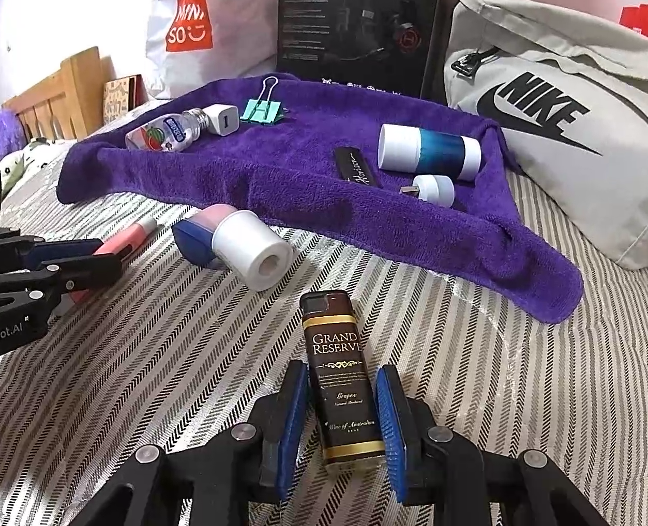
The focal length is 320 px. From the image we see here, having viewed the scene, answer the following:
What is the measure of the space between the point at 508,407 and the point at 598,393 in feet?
0.208

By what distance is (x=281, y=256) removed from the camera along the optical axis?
15.0 centimetres

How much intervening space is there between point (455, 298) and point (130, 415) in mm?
164

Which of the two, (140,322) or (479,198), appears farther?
(479,198)

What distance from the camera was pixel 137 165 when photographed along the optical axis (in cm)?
19.9

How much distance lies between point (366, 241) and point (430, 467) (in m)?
0.123

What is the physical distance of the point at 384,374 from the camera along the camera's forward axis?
0.105m

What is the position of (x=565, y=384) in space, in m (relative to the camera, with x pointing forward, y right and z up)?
(0.116, 0.120, -0.058)

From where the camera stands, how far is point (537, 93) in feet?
0.688

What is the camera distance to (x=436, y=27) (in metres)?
0.284

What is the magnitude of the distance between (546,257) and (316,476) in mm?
140

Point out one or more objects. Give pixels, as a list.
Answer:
- wooden headboard (61, 91)

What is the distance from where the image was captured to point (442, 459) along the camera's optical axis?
0.063 m

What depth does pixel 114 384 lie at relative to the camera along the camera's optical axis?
0.370 ft

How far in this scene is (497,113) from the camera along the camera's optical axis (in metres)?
0.255

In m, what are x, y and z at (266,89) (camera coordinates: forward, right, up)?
(0.304, -0.063, 0.188)

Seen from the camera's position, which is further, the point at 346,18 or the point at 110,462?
the point at 346,18

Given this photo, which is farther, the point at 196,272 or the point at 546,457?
the point at 196,272
